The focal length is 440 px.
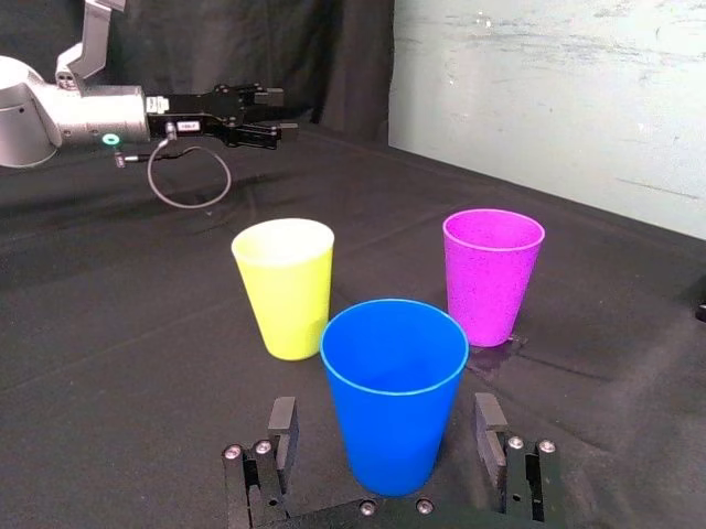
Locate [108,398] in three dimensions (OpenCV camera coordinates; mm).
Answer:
(-157, 80, 273)

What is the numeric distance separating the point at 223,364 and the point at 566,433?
21.7cm

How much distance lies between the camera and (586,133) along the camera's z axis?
73.2cm

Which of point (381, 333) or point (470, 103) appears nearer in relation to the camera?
point (381, 333)

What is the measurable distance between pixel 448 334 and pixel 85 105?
0.398 m

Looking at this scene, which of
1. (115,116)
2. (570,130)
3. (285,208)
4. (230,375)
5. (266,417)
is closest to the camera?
(266,417)

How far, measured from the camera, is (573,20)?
2.277 ft

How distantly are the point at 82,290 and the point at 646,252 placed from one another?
1.712ft

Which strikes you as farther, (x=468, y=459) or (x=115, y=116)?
(x=115, y=116)

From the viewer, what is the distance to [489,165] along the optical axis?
36.19 inches

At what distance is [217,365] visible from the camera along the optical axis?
0.296 metres

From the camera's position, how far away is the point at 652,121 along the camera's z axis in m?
0.649

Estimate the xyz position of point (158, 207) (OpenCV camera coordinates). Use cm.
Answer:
(-24.8, -8.0, 53.9)

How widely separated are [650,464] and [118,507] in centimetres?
27.0

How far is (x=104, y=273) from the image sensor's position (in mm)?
406

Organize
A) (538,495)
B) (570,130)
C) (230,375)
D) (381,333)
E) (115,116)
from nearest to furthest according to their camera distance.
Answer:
(538,495), (381,333), (230,375), (115,116), (570,130)

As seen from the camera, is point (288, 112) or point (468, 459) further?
point (288, 112)

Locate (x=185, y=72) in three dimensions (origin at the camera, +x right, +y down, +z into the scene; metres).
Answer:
(-0.328, -0.382, 0.824)

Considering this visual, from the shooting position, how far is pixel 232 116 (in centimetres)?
44.5

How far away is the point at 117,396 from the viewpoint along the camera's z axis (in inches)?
10.80

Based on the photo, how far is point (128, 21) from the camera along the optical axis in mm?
765

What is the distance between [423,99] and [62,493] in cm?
99.1

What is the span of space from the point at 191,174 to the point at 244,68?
0.335 metres
